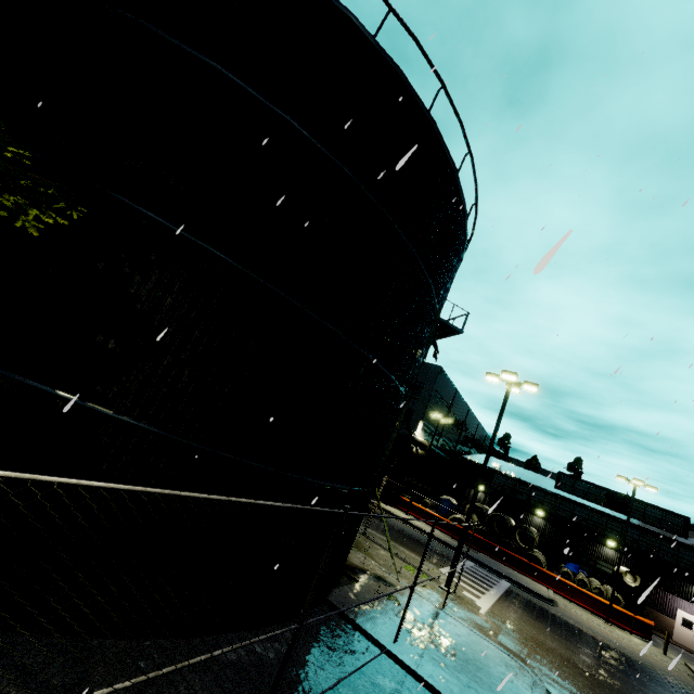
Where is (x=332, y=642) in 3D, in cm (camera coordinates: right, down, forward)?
(-32, 647, 760)

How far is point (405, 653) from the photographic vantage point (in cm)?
818

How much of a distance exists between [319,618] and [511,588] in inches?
902

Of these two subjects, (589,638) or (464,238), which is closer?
(464,238)

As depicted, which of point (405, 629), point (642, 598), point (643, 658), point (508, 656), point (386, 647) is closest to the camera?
point (642, 598)

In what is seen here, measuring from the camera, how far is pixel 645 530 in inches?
1241

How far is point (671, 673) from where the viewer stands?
18703mm

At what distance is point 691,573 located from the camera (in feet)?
95.7

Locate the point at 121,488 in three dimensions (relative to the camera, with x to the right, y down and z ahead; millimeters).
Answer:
(-1657, 1042, 2555)

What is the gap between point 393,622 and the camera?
9445mm

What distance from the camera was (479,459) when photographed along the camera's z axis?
1722 inches

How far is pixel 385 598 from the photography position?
10883 mm

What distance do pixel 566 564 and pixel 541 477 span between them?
16461mm

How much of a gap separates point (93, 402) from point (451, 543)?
28748mm

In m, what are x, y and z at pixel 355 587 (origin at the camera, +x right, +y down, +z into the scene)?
(0.25, 7.39, 10.67)

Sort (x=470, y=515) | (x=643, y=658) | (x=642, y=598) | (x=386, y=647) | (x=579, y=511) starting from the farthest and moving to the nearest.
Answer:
(x=579, y=511) > (x=643, y=658) > (x=470, y=515) > (x=386, y=647) > (x=642, y=598)

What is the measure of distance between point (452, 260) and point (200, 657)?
11.4m

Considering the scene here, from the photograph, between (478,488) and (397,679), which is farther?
(478,488)

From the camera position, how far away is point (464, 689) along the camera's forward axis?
782cm

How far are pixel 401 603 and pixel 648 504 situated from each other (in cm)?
3725

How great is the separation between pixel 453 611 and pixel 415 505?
21.2 m

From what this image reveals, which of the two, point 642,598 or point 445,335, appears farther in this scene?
point 445,335

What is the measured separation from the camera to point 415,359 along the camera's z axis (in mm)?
11062
